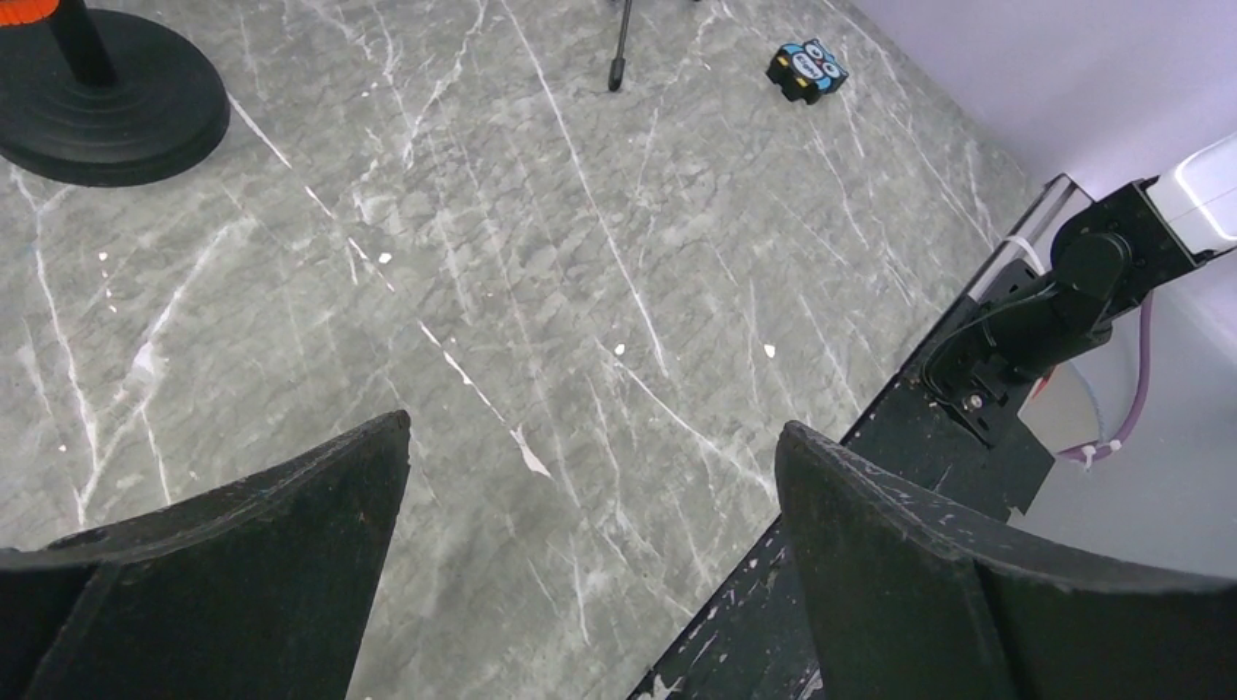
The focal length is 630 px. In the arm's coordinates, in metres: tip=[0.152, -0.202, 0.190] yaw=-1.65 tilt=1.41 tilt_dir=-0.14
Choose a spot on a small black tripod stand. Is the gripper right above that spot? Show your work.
Small black tripod stand: at (620, 61)
Going straight down, the gripper lands at: (469, 564)
Offset right in the picture ≈ 0.062 m
Offset up in the picture ≈ 0.365 m
Picture right, in the arm's axes = (cos(yaw), sin(yaw)) = (cos(-1.65), sin(-1.65)) = (-0.079, -0.997)
Picture up, in the arm's axes = (-sin(yaw), cos(yaw)) = (0.997, -0.079)
Move = offset right × picture right + offset up × picture up = 0.062 × (-0.079, -0.997) + 0.365 × (0.997, -0.079) = (0.359, -0.091) m
Target = tip + move = (0.152, -0.202) + (0.359, -0.091) = (0.511, -0.293) m
Distance to move = √(0.359² + (-0.091)²) = 0.370 m
Lined up (within 0.02 m)? 0.370 ≥ 0.02, so no
